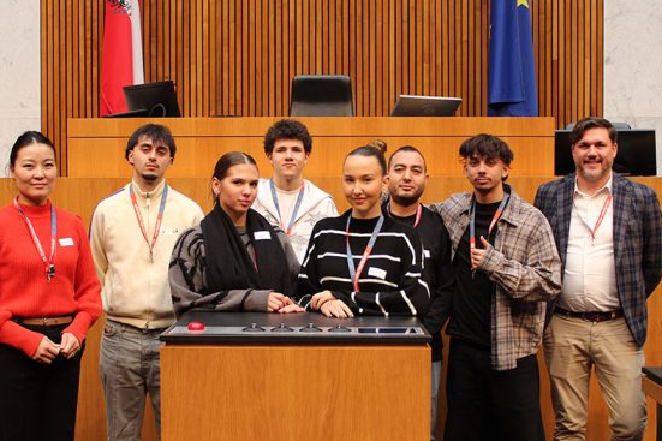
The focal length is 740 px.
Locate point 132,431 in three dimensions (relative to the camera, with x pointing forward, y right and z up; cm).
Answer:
(281, -75, -80)

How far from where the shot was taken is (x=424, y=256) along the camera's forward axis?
272cm

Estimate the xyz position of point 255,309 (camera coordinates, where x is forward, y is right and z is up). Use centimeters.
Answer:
(225, -23, -27)

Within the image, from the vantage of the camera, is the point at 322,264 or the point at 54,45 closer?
the point at 322,264

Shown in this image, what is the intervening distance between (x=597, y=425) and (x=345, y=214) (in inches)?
74.5

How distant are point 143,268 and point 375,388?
4.02 ft

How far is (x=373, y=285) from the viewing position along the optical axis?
2.27 m

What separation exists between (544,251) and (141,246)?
148 centimetres

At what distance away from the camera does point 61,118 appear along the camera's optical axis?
19.6 feet

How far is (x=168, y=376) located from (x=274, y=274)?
0.63 metres

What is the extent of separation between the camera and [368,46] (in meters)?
6.10

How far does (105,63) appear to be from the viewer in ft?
18.6

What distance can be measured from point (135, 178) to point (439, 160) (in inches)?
65.1

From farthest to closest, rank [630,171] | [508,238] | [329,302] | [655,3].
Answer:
1. [655,3]
2. [630,171]
3. [508,238]
4. [329,302]

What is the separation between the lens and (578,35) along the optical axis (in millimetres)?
5991

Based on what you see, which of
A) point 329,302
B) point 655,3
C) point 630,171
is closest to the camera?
point 329,302

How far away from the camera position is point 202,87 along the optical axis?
6.07 metres

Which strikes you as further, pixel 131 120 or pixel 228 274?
pixel 131 120

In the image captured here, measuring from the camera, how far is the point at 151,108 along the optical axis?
4.00 metres

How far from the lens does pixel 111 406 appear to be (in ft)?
9.17

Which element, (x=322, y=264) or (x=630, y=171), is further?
(x=630, y=171)

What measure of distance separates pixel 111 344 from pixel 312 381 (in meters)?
1.20

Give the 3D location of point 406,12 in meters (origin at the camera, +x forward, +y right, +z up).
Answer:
(6.08, 0.62, 1.70)
